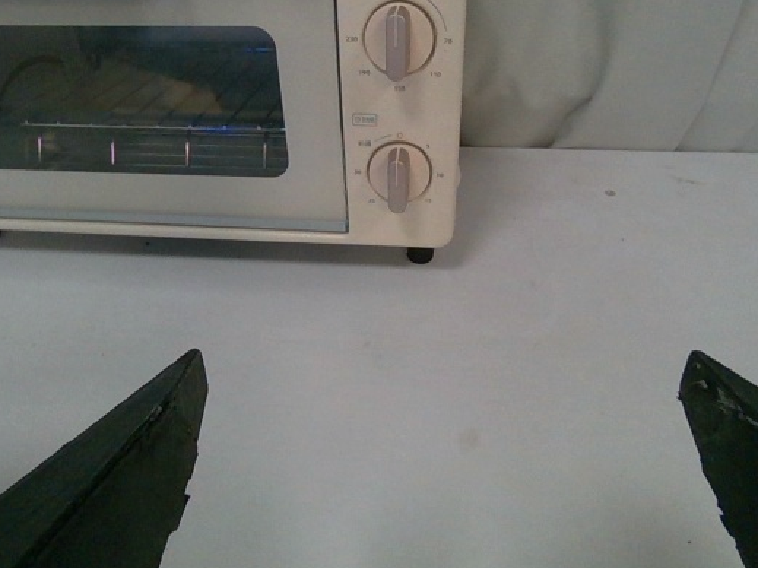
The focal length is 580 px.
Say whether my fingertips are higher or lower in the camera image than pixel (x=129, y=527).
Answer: higher
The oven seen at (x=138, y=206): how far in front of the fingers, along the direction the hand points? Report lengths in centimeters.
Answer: 24.9
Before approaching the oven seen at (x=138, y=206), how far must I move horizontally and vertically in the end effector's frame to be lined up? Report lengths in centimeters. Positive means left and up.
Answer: +16.4, -9.8
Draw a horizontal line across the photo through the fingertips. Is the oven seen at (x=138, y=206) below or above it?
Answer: above
